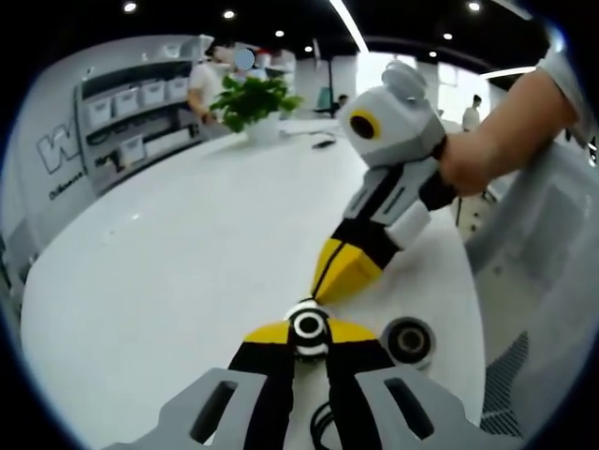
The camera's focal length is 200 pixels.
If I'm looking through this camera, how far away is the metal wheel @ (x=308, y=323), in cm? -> Depth: 12.4cm.
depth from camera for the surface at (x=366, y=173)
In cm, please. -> Roughly 19.0cm.
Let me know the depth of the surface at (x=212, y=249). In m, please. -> Approximately 0.220m.
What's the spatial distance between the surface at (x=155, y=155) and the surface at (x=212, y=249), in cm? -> Best guess: 229.9cm.
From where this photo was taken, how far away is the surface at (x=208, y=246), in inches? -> 8.9in from the camera.
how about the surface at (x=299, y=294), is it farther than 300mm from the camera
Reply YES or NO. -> NO.
